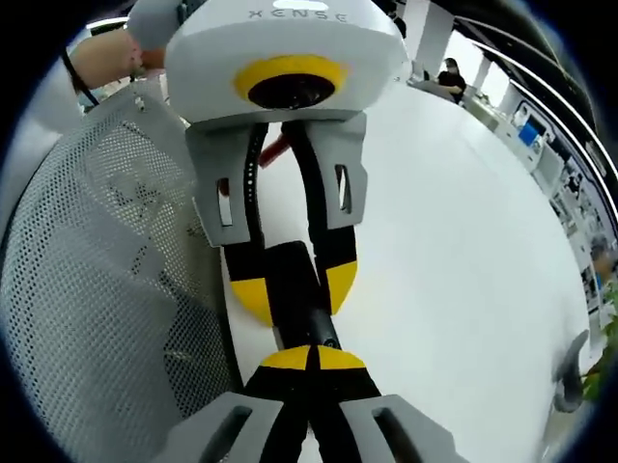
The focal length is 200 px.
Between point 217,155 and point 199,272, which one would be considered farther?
point 199,272

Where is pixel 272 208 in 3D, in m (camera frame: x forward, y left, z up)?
(0.195, 0.037, 0.037)

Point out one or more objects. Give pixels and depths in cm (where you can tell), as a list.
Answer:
- remote (290, 274): 14.3 cm
- person (449, 72)

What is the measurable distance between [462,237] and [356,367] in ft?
0.715

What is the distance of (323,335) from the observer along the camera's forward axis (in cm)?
12.4

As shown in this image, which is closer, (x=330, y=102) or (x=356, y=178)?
(x=330, y=102)

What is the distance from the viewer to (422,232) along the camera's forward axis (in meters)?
0.197

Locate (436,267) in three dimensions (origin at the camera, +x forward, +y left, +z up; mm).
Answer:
(177, -127, -21)

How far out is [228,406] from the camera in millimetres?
44

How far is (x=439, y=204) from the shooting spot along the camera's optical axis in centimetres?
22.4

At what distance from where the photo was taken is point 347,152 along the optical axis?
0.093 meters

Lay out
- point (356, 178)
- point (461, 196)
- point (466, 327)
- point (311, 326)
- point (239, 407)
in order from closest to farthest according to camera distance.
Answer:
point (239, 407) → point (356, 178) → point (311, 326) → point (466, 327) → point (461, 196)

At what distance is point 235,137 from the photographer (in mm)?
77

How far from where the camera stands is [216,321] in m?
0.158

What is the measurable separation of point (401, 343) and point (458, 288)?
0.090 m

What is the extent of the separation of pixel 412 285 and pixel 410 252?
0.035m

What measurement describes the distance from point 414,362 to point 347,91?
0.598 ft

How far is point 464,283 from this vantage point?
0.170 meters
